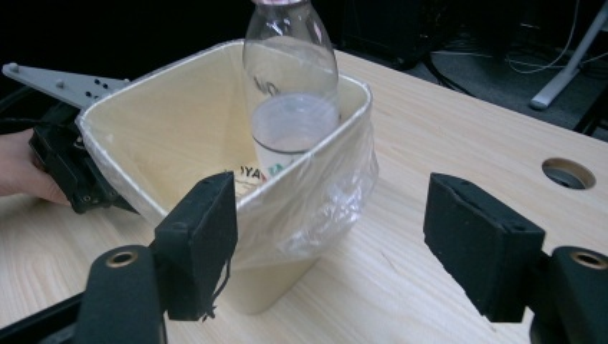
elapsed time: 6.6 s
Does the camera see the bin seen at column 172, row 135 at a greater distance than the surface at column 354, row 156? yep
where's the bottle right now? the clear bottle is standing inside the cream bin, with its top sticking out above the rim.
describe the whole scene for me a cream bin with a clear plastic liner sits on a light wooden table, and a clear bottle is sticking up out of it. two black gripper fingers frame the view at the bottom, and a hand is visible at the left by a black device with a grey metal piece. the background is dark, with some cables and a grey floor.
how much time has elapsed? 6.6 seconds
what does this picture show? a view between black gripper fingers of a lined, cream-coloured container with a clear bottle in it, on a pale wood tabletop.
